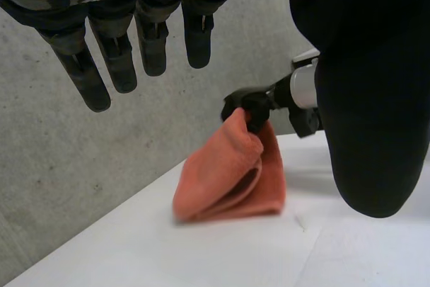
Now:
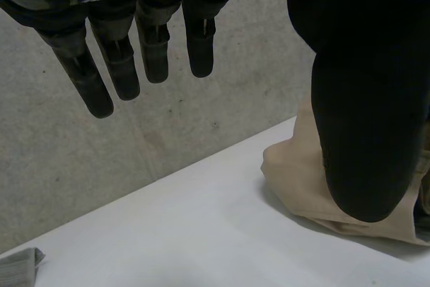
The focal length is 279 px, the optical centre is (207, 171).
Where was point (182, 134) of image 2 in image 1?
[57, 205]
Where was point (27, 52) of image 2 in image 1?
out of view
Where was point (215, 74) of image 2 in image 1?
[89, 133]
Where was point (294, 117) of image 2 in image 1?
[180, 163]
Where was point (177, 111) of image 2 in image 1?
[48, 180]
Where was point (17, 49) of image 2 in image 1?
out of view
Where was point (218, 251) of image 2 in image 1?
out of view
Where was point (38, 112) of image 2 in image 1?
out of view
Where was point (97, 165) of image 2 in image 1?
out of view
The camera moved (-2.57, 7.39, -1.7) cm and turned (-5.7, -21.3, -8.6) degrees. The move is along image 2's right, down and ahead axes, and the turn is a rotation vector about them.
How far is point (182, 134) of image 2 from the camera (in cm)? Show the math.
Same point in image 1: (57, 205)
Lens distortion: small
With the camera's turn undone = (57, 205) rotated by (5.7, 21.3, 8.6) degrees = (172, 162)
Disparity in y = 162 - 134 = 28 px
Pixels from centre = 162 - 171 = -9 px
Depth = (focal length * move down - pixels from centre * move ahead) / disparity = (279 * 7.39 - (-9) * (-1.7)) / 28 = (2061.81 - 15.3) / 28 = 2046.51 / 28 = 73.1 cm
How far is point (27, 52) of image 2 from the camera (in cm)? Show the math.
Same point in image 1: out of view, so can't triangulate
Depth ≈ 55.5 cm
